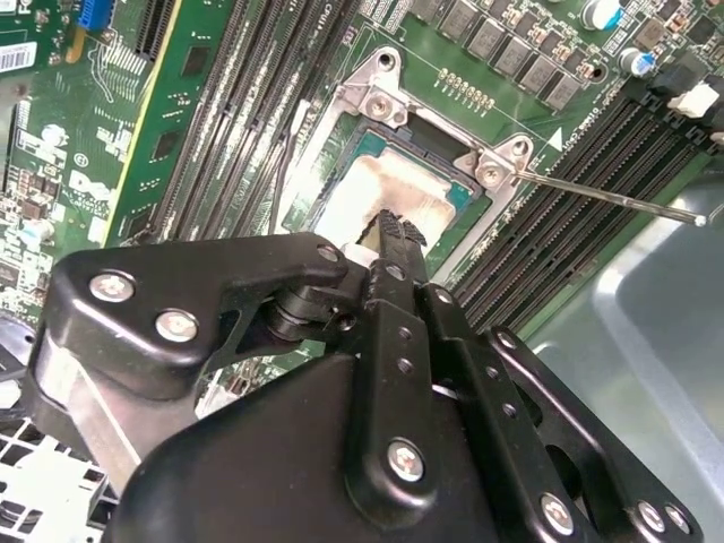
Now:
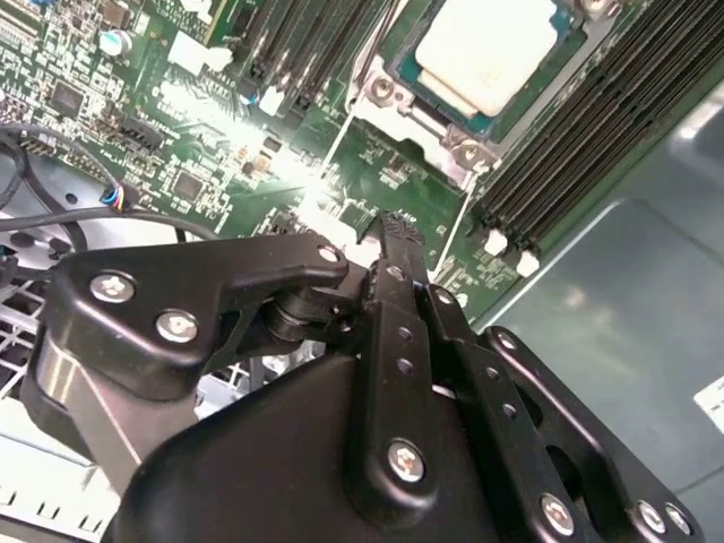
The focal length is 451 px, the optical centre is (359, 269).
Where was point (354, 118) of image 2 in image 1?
hidden
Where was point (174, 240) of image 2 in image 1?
hidden
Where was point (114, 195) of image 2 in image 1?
hidden
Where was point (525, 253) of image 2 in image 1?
hidden
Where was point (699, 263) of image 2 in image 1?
hidden
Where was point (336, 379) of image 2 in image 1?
on the gripper
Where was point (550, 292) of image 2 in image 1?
hidden
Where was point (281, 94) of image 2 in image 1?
hidden
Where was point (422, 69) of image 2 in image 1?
hidden
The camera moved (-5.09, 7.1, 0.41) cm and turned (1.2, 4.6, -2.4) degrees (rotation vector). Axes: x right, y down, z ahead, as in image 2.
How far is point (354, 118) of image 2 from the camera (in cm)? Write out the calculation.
Match in image 1: hidden, so can't triangulate
Depth by eye ~ 19.1 cm
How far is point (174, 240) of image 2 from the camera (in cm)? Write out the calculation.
Match in image 1: hidden, so can't triangulate
Depth by eye ~ 23.6 cm
